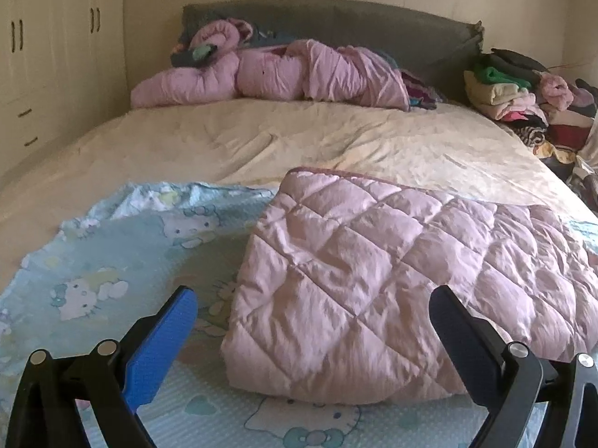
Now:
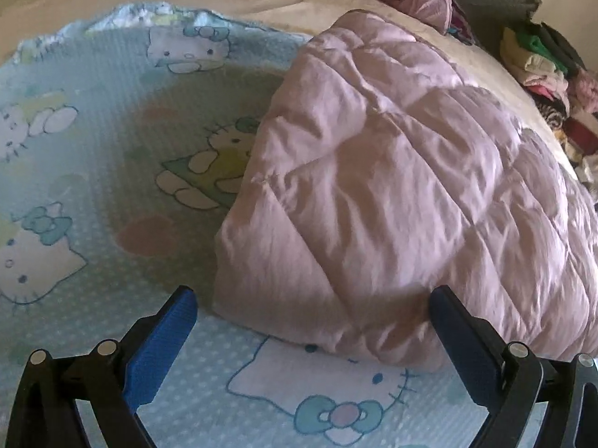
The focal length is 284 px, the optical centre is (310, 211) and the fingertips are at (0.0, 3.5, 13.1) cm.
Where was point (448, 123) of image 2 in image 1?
[341, 256]
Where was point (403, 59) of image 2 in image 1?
[321, 208]
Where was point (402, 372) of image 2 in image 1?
[356, 410]
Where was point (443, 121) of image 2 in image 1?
[337, 256]
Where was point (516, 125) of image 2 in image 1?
[424, 214]
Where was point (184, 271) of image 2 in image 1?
[214, 369]
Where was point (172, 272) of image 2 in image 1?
[208, 372]
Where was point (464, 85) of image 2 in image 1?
[377, 201]
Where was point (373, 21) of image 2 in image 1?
[301, 179]
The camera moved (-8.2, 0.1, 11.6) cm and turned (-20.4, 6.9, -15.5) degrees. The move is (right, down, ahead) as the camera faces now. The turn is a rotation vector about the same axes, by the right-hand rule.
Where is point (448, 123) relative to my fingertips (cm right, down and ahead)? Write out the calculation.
Match in image 1: (341, 256)
Lens distortion: too large to triangulate
Depth by eye ≈ 14.4 cm
Right of the camera ≈ 7.9 cm
Down from the camera ≈ -5.1 cm
Offset = (right, down, depth) − fingertips = (7.9, -5.1, 14.4) − (0.0, 3.5, 13.1) = (7.9, -8.6, 1.3) cm
Between the fingers? no
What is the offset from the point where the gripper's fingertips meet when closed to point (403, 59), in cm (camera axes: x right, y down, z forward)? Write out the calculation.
Match in image 1: (321, 208)
Lens distortion: too large to triangulate
Depth by eye ≈ 18.2 cm
Right of the camera ≈ 7.0 cm
Down from the camera ≈ -11.5 cm
Offset = (right, down, depth) − fingertips = (7.0, -11.5, 18.2) − (0.0, 3.5, 13.1) = (7.0, -15.0, 5.1) cm
Between the fingers? no
